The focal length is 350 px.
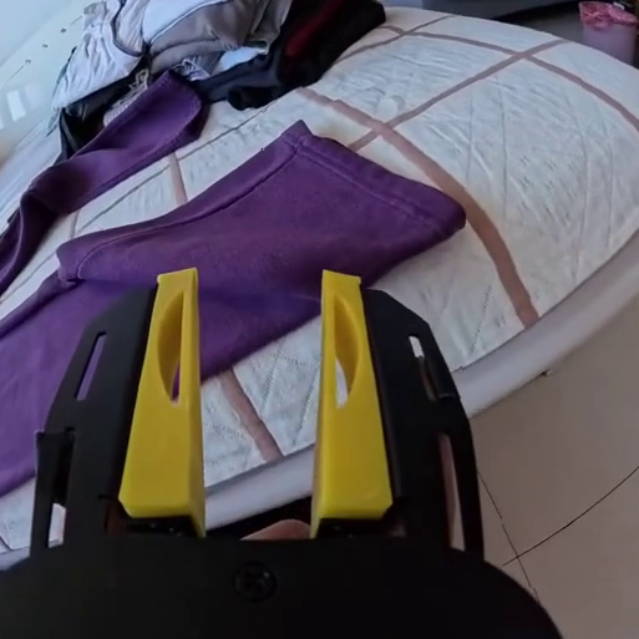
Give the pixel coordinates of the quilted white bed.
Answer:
(561, 133)

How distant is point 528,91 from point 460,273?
0.168 meters

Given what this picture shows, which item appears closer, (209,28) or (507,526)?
(209,28)

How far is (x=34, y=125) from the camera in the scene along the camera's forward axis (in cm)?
131.9

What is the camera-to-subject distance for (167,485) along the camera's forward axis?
5.9 cm

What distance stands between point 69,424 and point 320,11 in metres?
0.468

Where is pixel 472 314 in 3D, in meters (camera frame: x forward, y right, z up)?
(0.184, 0.084, 0.003)

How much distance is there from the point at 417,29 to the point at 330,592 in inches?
20.25

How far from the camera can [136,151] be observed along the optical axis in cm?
39.5

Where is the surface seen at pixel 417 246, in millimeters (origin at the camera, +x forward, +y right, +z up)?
(175, 51, 37)

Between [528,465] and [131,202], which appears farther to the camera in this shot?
[528,465]

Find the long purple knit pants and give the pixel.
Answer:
[213, 228]

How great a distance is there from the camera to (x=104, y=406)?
0.068m

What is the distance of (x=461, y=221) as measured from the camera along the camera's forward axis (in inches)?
6.75

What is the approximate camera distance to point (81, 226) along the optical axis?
0.367m

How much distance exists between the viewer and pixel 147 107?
0.408 meters

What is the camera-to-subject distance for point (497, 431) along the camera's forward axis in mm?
595

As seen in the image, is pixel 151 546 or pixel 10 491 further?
pixel 10 491

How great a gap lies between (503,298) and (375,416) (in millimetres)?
143
